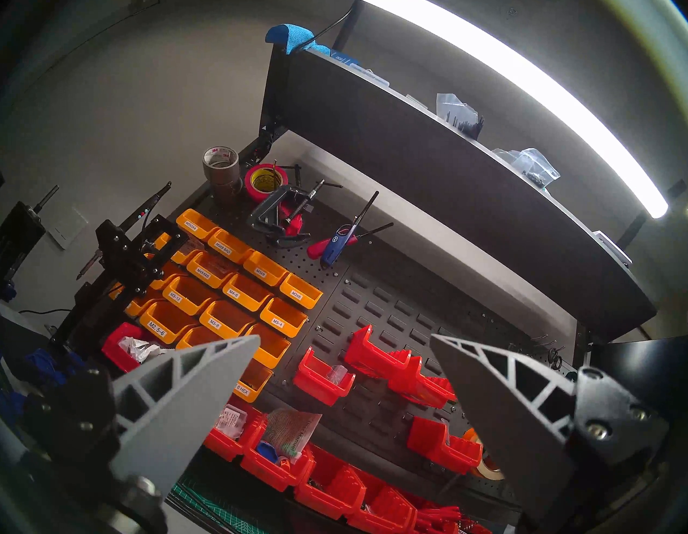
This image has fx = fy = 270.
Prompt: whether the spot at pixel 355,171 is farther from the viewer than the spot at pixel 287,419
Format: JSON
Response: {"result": true}

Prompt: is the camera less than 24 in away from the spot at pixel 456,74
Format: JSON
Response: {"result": false}

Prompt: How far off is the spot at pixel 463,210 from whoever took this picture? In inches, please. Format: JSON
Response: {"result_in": 31.3}

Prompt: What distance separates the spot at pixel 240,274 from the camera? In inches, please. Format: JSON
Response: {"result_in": 25.6}

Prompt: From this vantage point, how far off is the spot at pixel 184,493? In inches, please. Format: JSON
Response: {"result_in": 12.5}

